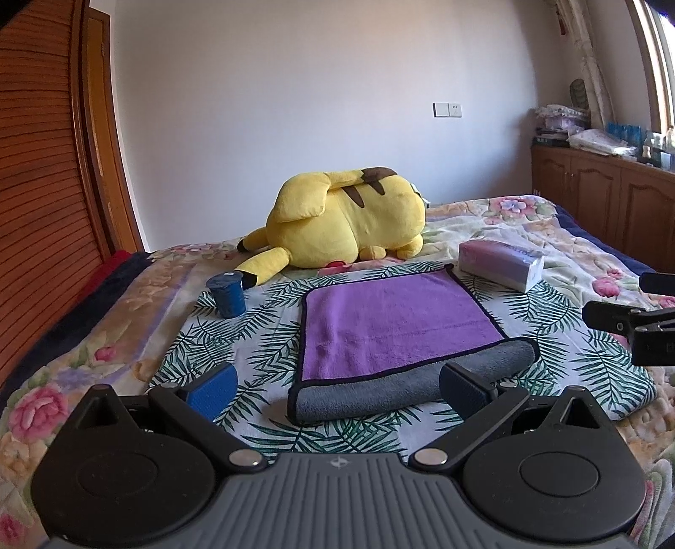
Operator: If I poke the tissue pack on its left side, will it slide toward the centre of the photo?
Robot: No.
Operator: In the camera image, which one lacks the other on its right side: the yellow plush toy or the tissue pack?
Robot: The tissue pack.
